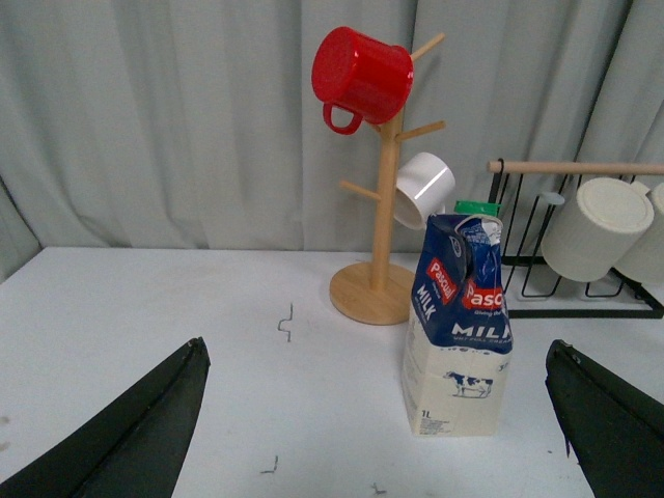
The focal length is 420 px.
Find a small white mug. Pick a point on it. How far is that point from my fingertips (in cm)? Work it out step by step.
Where the fingertips would meet: pixel (368, 342), depth ~ 10.2 cm
Small white mug: pixel (425, 181), depth ~ 47.3 cm
Forward = object depth - fingertip depth = 47.3 - 10.2 = 37.1 cm
Right of the fingertips ~ 9.8 cm
Down from the fingertips ~ -10.6 cm
Straight-line distance = sqrt(forward**2 + right**2 + down**2) = sqrt(37.1**2 + 9.8**2 + (-10.6)**2) = 39.8 cm
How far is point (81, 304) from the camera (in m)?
0.513
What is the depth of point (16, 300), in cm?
51.8
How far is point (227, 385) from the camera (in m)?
0.409
